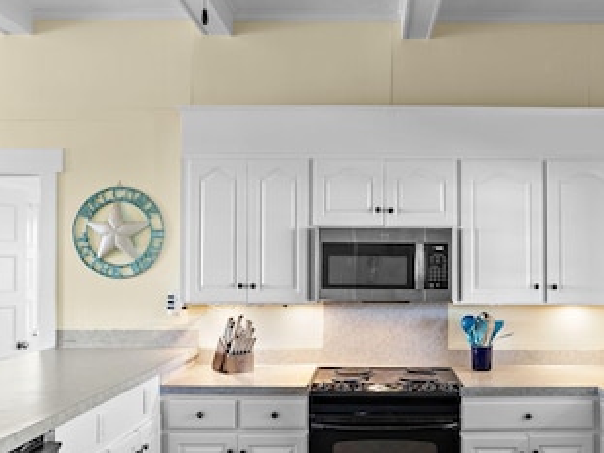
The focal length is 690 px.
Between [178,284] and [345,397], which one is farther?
[178,284]

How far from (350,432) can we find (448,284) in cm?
90

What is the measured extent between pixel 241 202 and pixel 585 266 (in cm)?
183

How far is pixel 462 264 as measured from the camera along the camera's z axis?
11.6 feet

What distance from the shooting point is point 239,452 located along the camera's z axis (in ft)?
10.6

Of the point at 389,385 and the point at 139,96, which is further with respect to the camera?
the point at 139,96

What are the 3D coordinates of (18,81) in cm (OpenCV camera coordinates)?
(-155, -80, 413)

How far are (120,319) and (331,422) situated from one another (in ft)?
4.73

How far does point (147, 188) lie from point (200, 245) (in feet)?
1.84

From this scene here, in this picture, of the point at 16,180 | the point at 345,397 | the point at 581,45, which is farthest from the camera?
the point at 16,180

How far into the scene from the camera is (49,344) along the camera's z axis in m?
3.99

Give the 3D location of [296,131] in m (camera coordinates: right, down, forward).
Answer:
(-0.02, -0.49, 3.68)

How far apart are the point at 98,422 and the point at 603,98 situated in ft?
10.0

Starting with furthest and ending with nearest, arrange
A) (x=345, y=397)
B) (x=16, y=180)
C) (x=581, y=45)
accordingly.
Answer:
(x=16, y=180)
(x=581, y=45)
(x=345, y=397)

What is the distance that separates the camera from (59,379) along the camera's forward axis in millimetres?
2773

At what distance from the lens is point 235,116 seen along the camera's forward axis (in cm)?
371

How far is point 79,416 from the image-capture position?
7.74 feet

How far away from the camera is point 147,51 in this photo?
406 cm

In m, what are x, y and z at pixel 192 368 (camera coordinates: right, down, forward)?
(-0.58, 0.78, 3.82)

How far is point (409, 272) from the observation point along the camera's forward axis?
137 inches

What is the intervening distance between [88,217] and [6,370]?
120 cm

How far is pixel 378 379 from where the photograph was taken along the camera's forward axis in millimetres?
3400
